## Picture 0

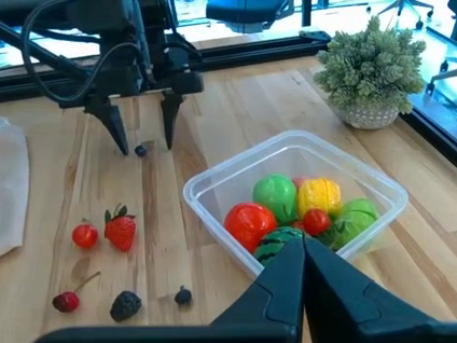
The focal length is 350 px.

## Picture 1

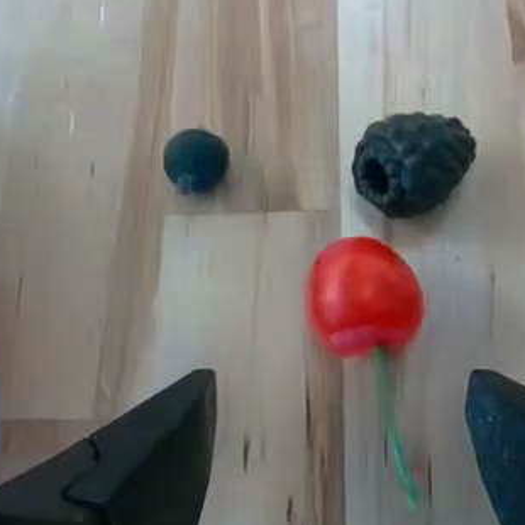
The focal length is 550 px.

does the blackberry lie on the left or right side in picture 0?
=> left
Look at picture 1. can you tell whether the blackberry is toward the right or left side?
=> right
